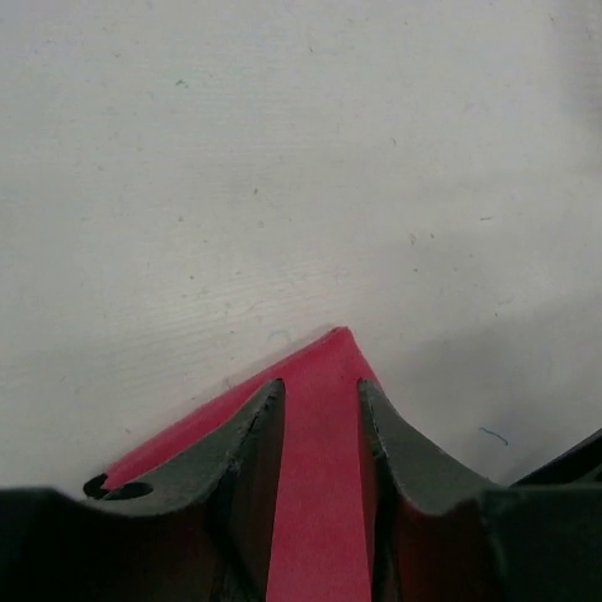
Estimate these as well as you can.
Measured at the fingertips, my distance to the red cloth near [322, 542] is 125mm.
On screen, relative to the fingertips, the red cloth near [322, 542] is lower.
